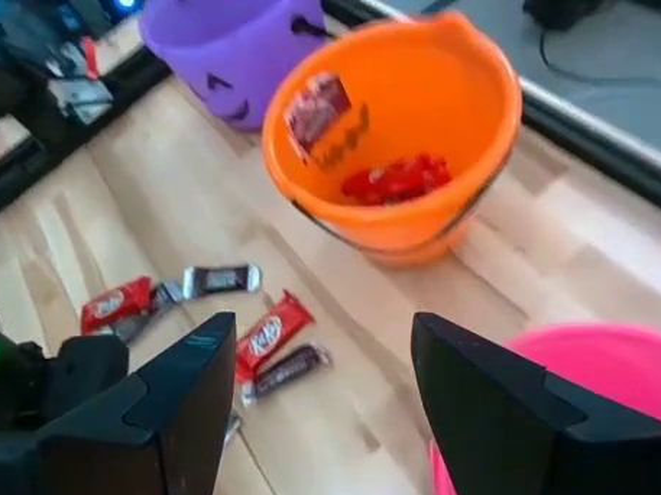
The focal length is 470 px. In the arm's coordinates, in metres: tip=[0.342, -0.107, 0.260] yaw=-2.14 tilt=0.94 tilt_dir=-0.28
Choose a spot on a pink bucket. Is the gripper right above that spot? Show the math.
Pink bucket: at (632, 364)
Going straight down, the gripper lands at: (445, 467)
Error right in the image ≈ 0.104 m
Error up in the image ≈ 0.034 m
Image right, in the arm's axes = (cos(yaw), sin(yaw)) = (cos(-2.14), sin(-2.14)) = (-0.539, -0.842)
Image up, in the arm's axes = (-sin(yaw), cos(yaw)) = (0.842, -0.539)
Move = error right · image right + error up · image up = 0.104 · (-0.539, -0.842) + 0.034 · (0.842, -0.539) = (-0.027, -0.106) m
New position = tip + move = (0.342, -0.107) + (-0.027, -0.106) = (0.315, -0.213) m
Length of the move = √((-0.027)² + (-0.106)²) = 0.109 m
Lined up (within 0.02 m)? 0.109 ≥ 0.02, so no
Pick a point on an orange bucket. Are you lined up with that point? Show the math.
Orange bucket: at (424, 71)
Going straight down, the gripper lands at: (445, 467)
Error right in the image ≈ 0.036 m (measured in the arm's xy plane; from this camera angle, the point appears left of the landing spot)
Error up in the image ≈ 0.261 m
Image right, in the arm's axes = (cos(yaw), sin(yaw)) = (cos(-2.14), sin(-2.14)) = (-0.539, -0.842)
Image up, in the arm's axes = (-sin(yaw), cos(yaw)) = (0.842, -0.539)
Move = error right · image right + error up · image up = 0.036 · (-0.539, -0.842) + 0.261 · (0.842, -0.539) = (0.200, -0.171) m
New position = tip + move = (0.342, -0.107) + (0.200, -0.171) = (0.542, -0.278) m
Length of the move = √(0.200² + (-0.171)²) = 0.263 m
Lined up (within 0.02 m)? 0.263 ≥ 0.02, so no
